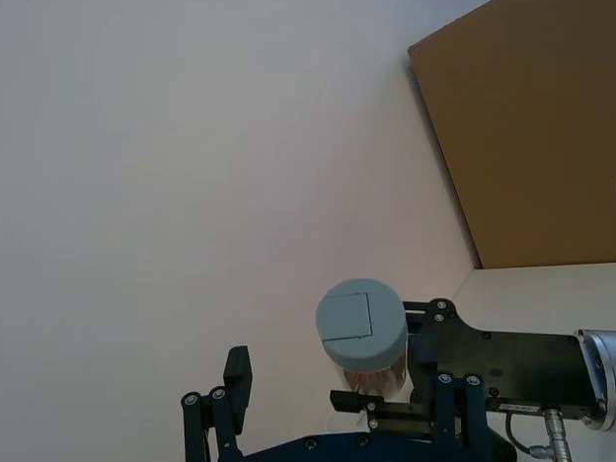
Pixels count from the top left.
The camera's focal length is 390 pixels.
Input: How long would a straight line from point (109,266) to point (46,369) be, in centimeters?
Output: It's about 11.0cm.
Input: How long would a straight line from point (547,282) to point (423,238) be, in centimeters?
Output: It's about 26.1cm.
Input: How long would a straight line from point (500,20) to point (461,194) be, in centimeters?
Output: It's about 35.7cm.
